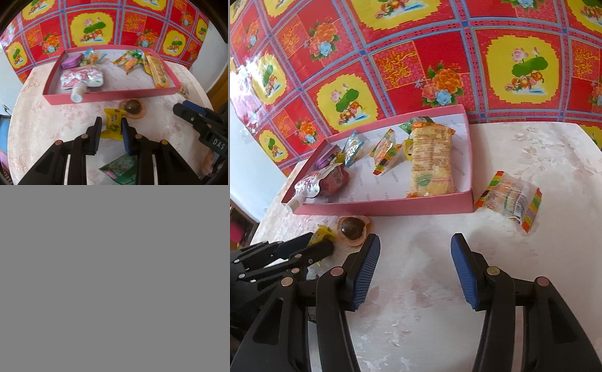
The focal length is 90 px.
(1) Out of the yellow snack packet at <113, 125> and the pink tray at <108, 96>, which is closer in?
a. the yellow snack packet
b. the pink tray
Solution: a.
(2) The surface at <60, 95> is how far from the camera?
a. 362 millimeters
b. 117 millimeters
c. 206 millimeters
d. 67 millimeters
Solution: b.
(3) What is the distance between the camera and the surface at <74, 70>?
a. 628 millimeters
b. 139 millimeters
c. 296 millimeters
d. 66 millimeters
Solution: b.
(4) Depth estimate for the bench at <42, 121>, please.
a. 173 millimeters
b. 252 millimeters
c. 366 millimeters
d. 119 millimeters
Solution: d.
(5) Along the viewing direction, how far away is the surface at <179, 65>?
a. 271 millimeters
b. 396 millimeters
Solution: a.
(6) I want to know how far the surface at <46, 126> is from the camera.
a. 114 millimeters
b. 210 millimeters
Solution: a.
